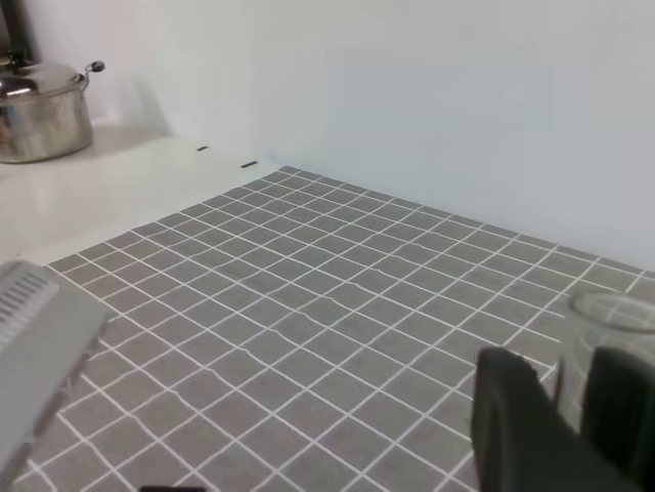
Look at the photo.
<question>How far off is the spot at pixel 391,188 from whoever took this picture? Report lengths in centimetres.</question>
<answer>87.7 cm</answer>
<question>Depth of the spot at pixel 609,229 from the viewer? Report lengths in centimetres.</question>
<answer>68.0 cm</answer>
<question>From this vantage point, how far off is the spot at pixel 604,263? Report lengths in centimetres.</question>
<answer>68.2 cm</answer>
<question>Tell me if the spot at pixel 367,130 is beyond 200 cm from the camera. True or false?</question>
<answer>false</answer>
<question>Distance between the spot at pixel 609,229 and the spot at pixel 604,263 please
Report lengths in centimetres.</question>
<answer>3.8 cm</answer>
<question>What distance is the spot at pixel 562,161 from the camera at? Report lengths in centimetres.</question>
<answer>68.6 cm</answer>
